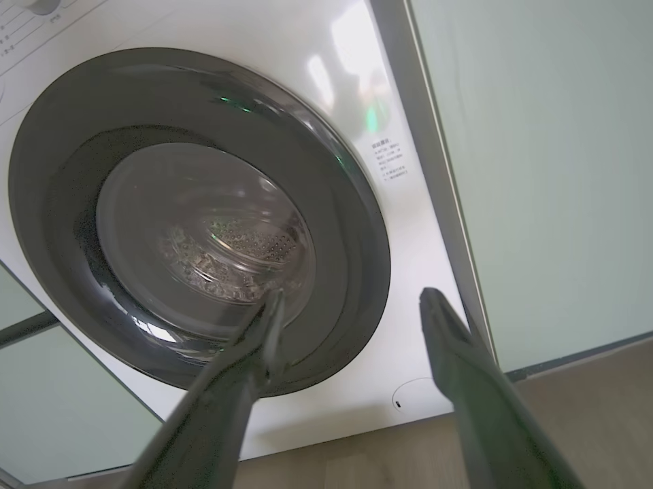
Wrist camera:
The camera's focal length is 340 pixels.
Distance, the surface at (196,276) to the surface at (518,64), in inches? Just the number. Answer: 20.0
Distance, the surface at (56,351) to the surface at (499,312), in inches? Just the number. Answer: 30.0
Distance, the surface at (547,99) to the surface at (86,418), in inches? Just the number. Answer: 38.7
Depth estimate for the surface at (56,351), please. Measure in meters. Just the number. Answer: 0.616
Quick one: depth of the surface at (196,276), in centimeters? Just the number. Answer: 51.9
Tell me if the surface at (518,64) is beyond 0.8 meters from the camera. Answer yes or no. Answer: No
